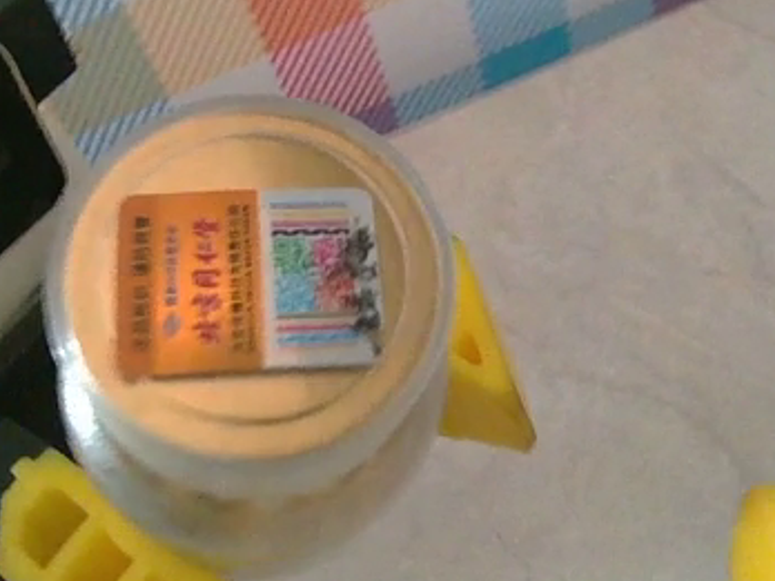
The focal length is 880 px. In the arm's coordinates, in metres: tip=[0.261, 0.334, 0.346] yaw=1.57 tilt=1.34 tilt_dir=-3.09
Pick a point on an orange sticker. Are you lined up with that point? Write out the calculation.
Orange sticker: at (248, 283)
Where the gripper would land if lowered vertically: (362, 537)
Error right in the image ≈ -0.004 m
Error up in the image ≈ 0.011 m
Image right, in the arm's axes = (cos(yaw), sin(yaw)) = (cos(1.57), sin(1.57)) = (0.001, 1.000)
Image up, in the arm's axes = (-sin(yaw), cos(yaw)) = (-1.000, 0.001)
Move = error right × image right + error up × image up = -0.004 × (0.001, 1.000) + 0.011 × (-1.000, 0.001) = (-0.011, -0.004) m
New position = tip + move = (0.261, 0.334) + (-0.011, -0.004) = (0.250, 0.330) m
Length of the move = √((-0.011)² + (-0.004)²) = 0.012 m
Lined up (within 0.02 m)? 0.012 < 0.02, so yes
